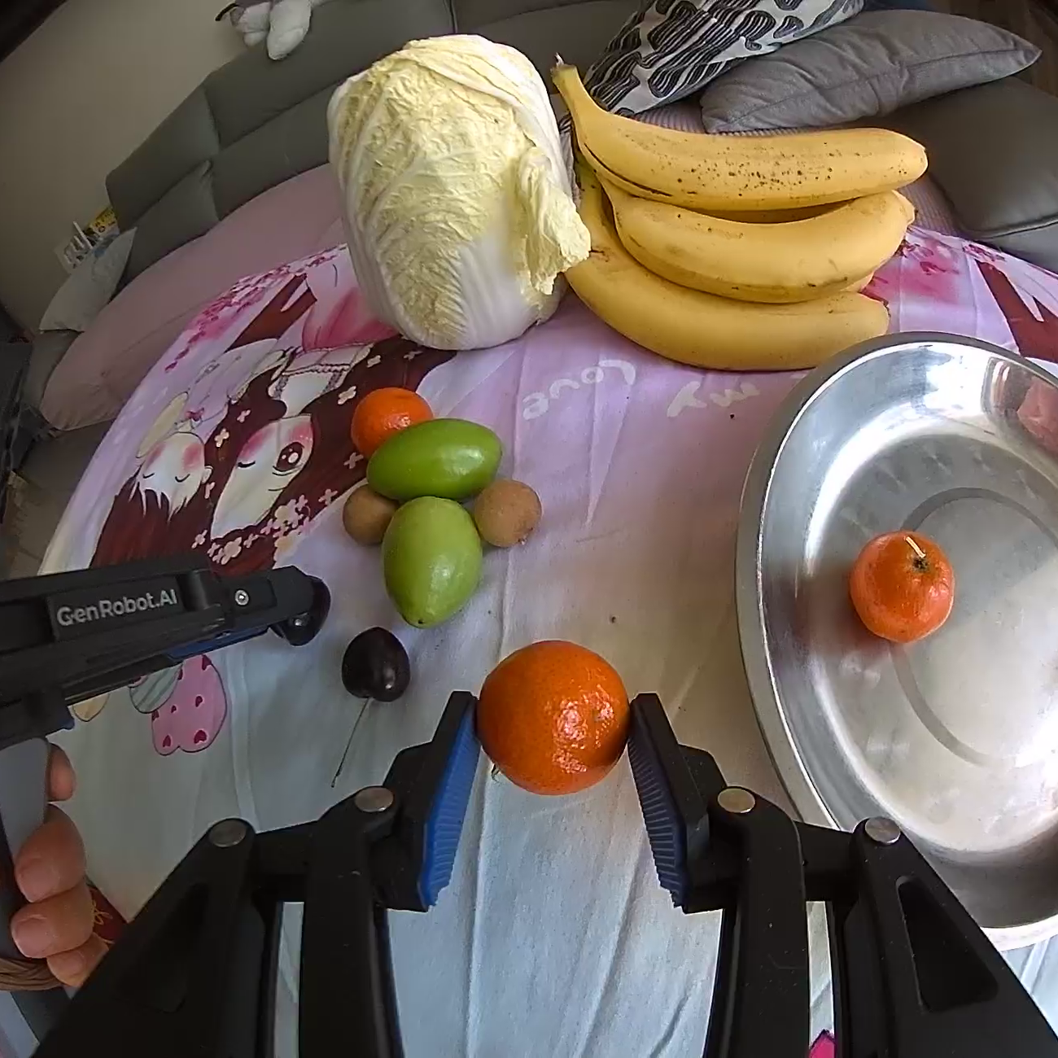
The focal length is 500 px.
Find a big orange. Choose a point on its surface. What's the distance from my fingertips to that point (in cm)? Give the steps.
Where the fingertips would meet: pixel (552, 712), depth ≈ 12.9 cm
Big orange: pixel (554, 706), depth ≈ 10.6 cm
Forward = object depth - fingertip depth = 10.6 - 12.9 = -2.3 cm
Right of the fingertips ≈ 0.0 cm
Down from the fingertips ≈ -0.8 cm
Straight-line distance = √(forward² + right² + down²) = √((-2.3)² + 0.0² + (-0.8)²) = 2.4 cm
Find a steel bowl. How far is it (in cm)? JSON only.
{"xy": [929, 744], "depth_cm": 12.6}
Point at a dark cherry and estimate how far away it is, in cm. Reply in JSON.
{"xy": [373, 670], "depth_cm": 17.2}
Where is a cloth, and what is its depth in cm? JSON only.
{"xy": [554, 946], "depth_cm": 12.9}
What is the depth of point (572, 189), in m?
0.189
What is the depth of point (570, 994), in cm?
11.9
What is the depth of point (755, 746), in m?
0.143
